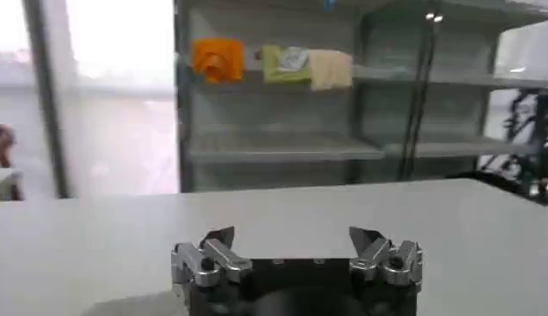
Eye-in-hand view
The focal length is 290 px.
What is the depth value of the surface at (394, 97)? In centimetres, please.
155.1 cm

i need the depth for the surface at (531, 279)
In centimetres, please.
38.7 cm

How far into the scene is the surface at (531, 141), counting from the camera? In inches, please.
70.8 in

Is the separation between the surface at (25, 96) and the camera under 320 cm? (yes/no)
yes

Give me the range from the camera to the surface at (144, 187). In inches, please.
66.8 in

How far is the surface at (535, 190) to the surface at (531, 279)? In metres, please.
1.832 m

